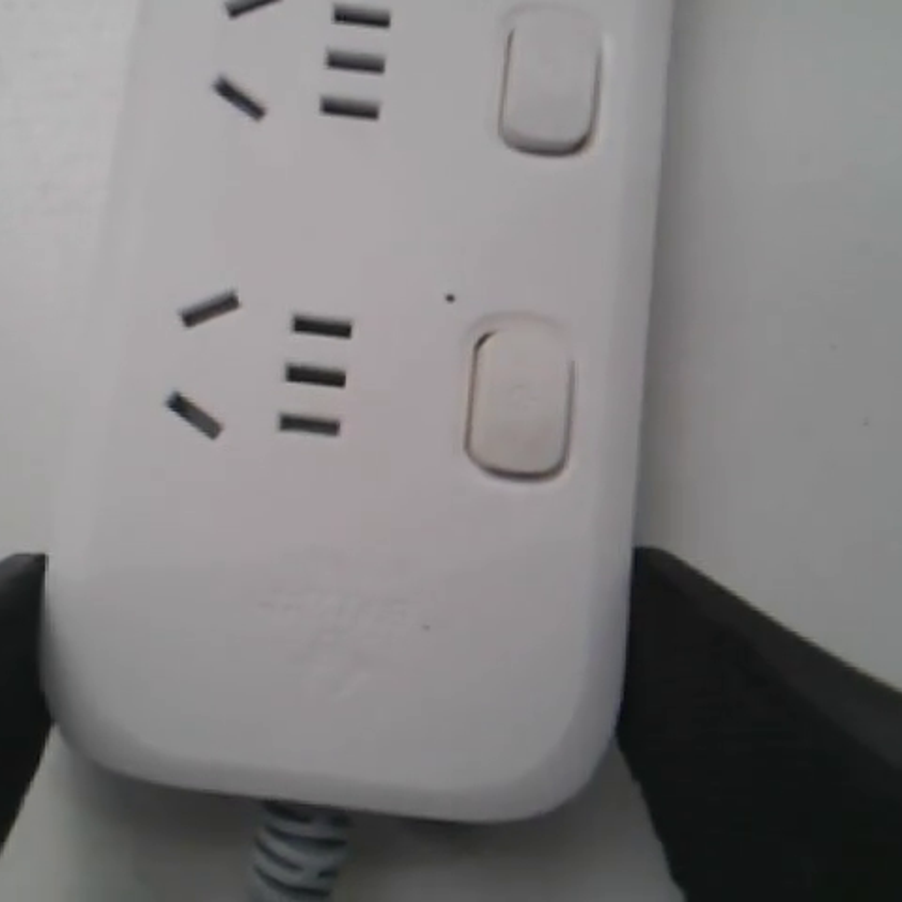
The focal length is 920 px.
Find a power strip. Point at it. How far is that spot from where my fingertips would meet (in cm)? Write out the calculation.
Where the fingertips would meet: pixel (340, 655), depth ≈ 12.0 cm
Power strip: pixel (341, 555), depth ≈ 10.8 cm
Forward = object depth − fingertip depth = 10.8 − 12.0 = -1.2 cm
Right of the fingertips ≈ 0.0 cm
Down from the fingertips ≈ -1.5 cm
Distance = √(forward² + right² + down²) = √((-1.2)² + 0.0² + (-1.5)²) = 1.9 cm
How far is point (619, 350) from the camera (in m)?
0.12
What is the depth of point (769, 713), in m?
0.09
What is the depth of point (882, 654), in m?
0.14
